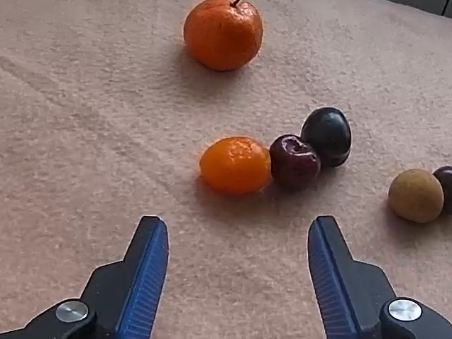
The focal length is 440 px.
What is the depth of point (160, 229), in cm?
11.2
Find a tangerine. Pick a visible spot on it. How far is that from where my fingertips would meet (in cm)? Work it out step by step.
Where the fingertips would meet: at (237, 230), depth ≈ 13.1 cm
Tangerine: at (237, 164), depth ≈ 17.0 cm
Forward = object depth - fingertip depth = 17.0 - 13.1 = 3.9 cm
Right of the fingertips ≈ 0.0 cm
Down from the fingertips ≈ -1.6 cm
Total distance = √(forward² + right² + down²) = √(3.9² + 0.0² + (-1.6)²) = 4.2 cm
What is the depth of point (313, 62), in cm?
25.1
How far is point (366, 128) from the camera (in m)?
0.227
